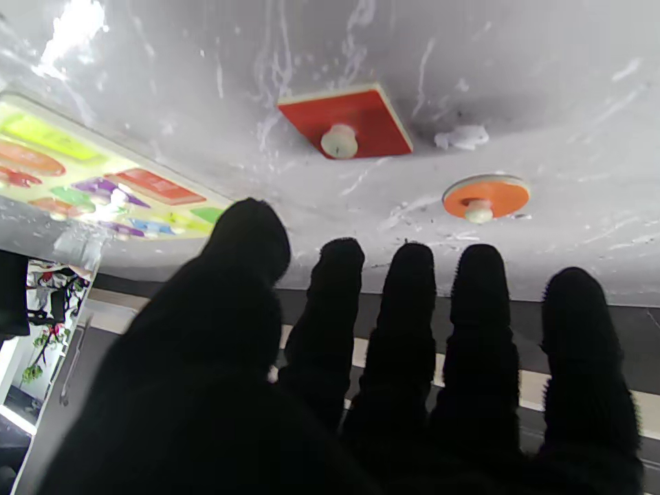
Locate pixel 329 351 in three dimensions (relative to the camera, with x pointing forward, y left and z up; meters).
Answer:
(0.119, 0.000, -0.033)

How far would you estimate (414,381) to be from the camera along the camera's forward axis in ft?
0.357

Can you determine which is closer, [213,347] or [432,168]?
[213,347]

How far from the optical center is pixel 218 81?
5.47 inches

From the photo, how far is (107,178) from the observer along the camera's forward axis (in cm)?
24.8

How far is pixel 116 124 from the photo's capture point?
0.187 metres

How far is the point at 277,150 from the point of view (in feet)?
0.599

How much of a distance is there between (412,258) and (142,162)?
17.0 centimetres

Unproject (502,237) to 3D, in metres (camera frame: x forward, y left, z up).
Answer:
(0.243, -0.115, 0.007)

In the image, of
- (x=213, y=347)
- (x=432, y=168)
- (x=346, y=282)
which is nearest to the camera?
(x=213, y=347)

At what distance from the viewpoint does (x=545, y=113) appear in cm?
12.2

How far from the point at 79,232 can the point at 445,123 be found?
1.606 ft

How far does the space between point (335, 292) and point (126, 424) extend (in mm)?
82

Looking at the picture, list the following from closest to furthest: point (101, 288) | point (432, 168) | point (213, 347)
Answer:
1. point (213, 347)
2. point (432, 168)
3. point (101, 288)

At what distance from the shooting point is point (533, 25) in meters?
0.092

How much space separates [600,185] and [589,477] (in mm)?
125

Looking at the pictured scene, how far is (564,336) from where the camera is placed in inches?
4.15

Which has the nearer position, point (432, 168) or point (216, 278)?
point (216, 278)

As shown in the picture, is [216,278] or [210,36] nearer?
[216,278]

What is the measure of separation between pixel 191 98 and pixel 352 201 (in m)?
0.109

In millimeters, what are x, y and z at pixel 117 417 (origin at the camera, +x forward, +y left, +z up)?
(52, 29, -23)

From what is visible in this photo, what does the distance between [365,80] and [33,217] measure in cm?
46.8

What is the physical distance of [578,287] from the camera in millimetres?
107
